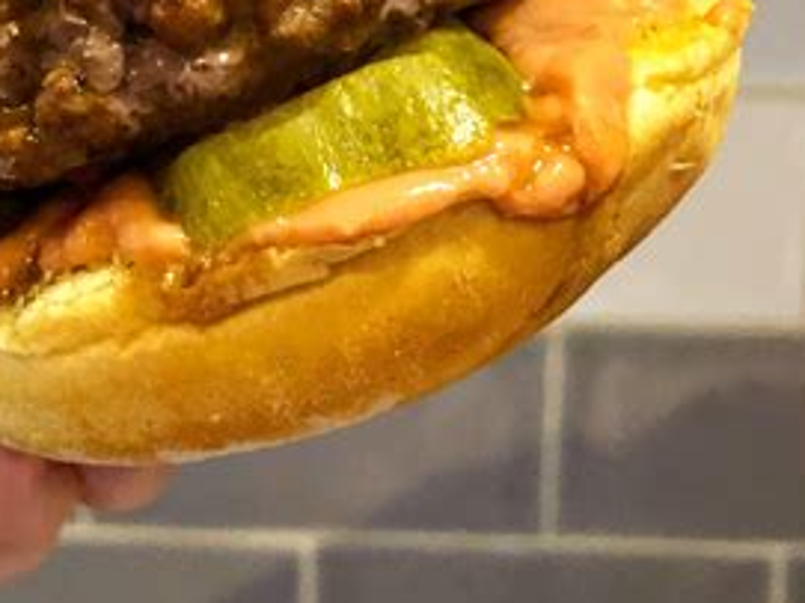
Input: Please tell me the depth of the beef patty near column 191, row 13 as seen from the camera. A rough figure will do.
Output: 30 cm
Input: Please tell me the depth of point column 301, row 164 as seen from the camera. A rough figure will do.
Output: 30 cm
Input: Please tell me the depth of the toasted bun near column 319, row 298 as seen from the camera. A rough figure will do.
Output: 29 cm
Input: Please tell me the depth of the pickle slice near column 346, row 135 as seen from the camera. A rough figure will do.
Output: 30 cm
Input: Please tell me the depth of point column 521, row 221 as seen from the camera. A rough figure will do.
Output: 30 cm
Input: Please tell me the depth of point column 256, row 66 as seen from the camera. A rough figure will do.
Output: 30 cm
